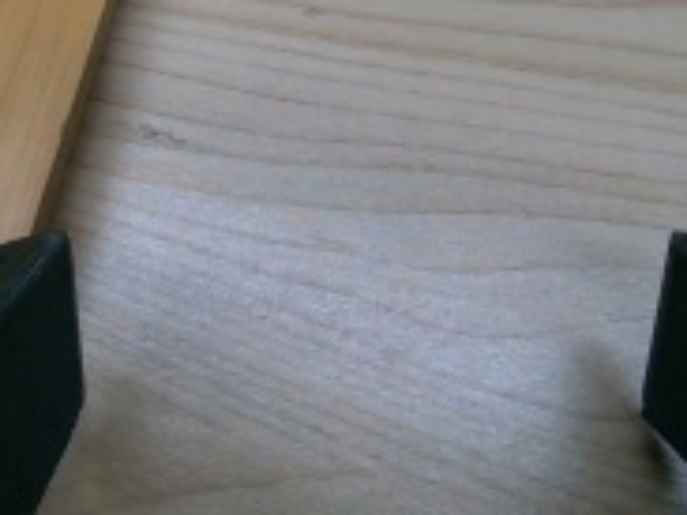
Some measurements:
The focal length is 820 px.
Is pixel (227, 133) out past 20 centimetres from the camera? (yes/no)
no

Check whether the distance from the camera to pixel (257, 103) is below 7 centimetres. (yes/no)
no

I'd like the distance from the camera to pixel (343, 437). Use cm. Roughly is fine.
11

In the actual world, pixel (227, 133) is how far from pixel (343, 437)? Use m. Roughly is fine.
0.05

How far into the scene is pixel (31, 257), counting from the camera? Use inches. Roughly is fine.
3

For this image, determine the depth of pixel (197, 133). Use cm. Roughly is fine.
13

